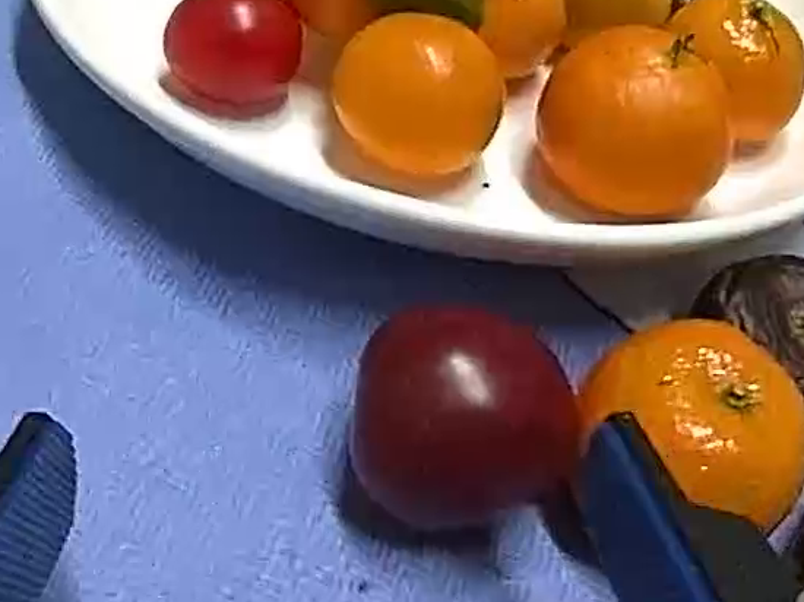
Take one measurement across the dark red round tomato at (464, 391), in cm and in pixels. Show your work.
Actual size ≈ 3.7 cm
Opposite edges: (464, 307), (464, 534)
Size in pixels = 534 - 307 = 227 px
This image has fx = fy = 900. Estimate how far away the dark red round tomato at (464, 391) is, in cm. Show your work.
Distance from the camera = focal length × actual size / size in pixels = 900 × 3.7 / 227 = 14.7 cm
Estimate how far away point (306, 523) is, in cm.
15.1
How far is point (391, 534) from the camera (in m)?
0.15
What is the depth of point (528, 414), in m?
0.14
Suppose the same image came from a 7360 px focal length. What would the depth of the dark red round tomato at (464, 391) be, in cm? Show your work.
Distance from the camera = focal length × actual size / size in pixels = 7360 × 3.7 / 227 = 120.0 cm
